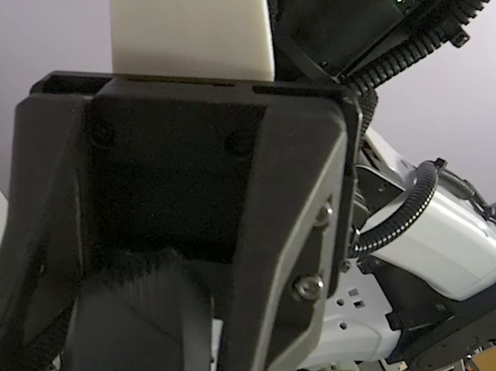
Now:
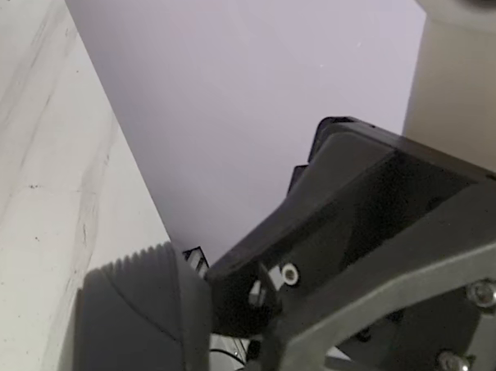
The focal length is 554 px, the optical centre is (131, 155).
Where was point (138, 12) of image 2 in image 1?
out of view
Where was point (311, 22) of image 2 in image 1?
out of view
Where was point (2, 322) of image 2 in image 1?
out of view
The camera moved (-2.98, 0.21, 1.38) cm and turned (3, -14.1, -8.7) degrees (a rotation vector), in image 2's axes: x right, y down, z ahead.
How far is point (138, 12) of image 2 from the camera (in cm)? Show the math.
Match in image 1: out of view, so can't triangulate
Depth by eye ~ 68.5 cm
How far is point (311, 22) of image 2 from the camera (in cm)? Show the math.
Match in image 1: out of view, so can't triangulate
Depth by eye ~ 64.0 cm
